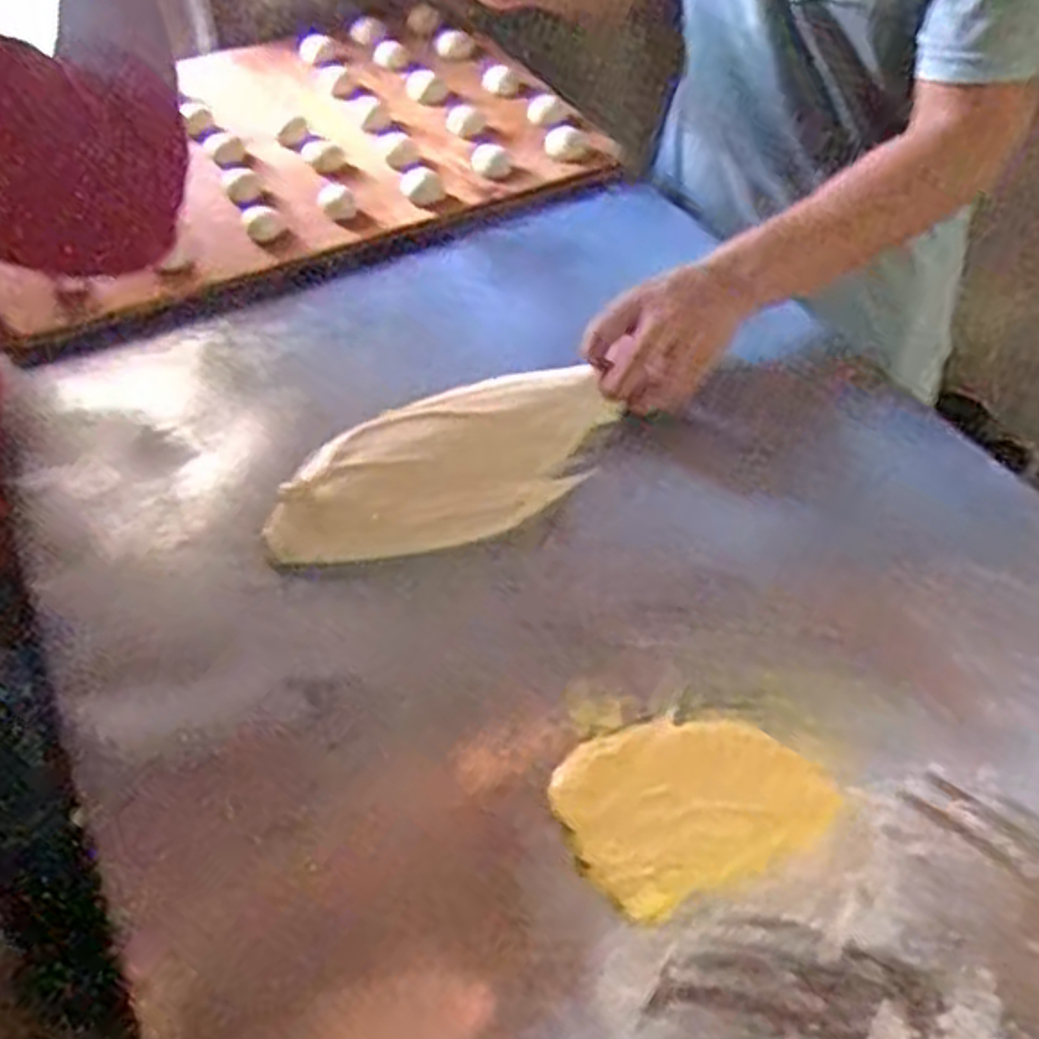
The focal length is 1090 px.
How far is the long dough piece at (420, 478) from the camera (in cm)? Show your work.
Edges: (261, 533), (621, 413)
Physical size ~ 26.5 cm
Apparent size = sqrt((621 - 261)**2 + (533 - 413)**2) = 379 px
Depth = focal length * physical size / apparent size = 1090 * 26.5 / 379 = 76.2 cm
